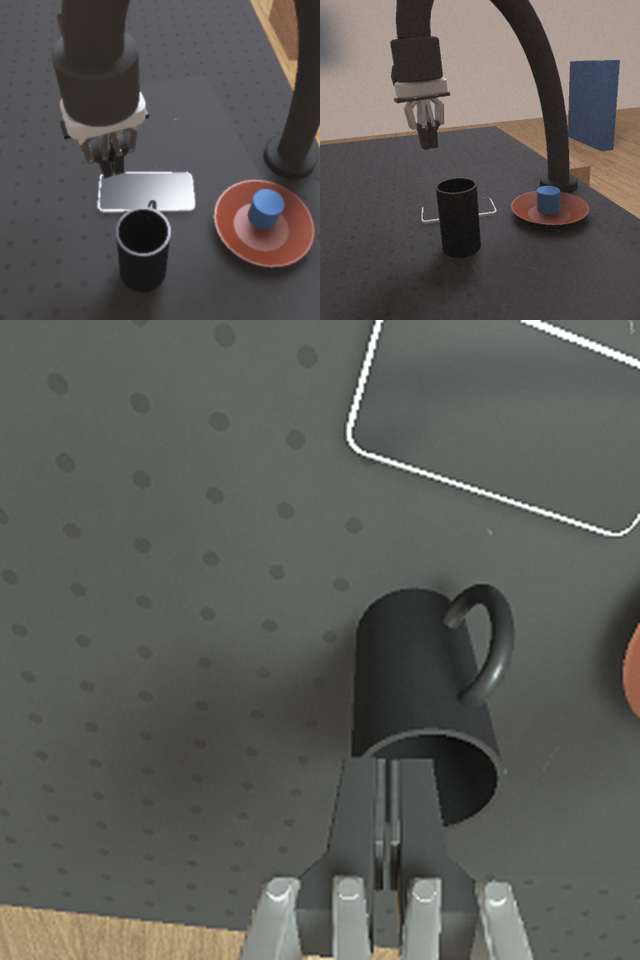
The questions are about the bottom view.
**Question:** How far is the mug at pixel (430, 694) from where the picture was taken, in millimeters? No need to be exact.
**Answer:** 230 millimetres or so.

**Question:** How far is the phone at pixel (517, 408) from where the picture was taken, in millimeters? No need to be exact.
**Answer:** 243 millimetres or so.

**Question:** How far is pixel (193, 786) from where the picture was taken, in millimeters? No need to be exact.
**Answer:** 416 millimetres or so.

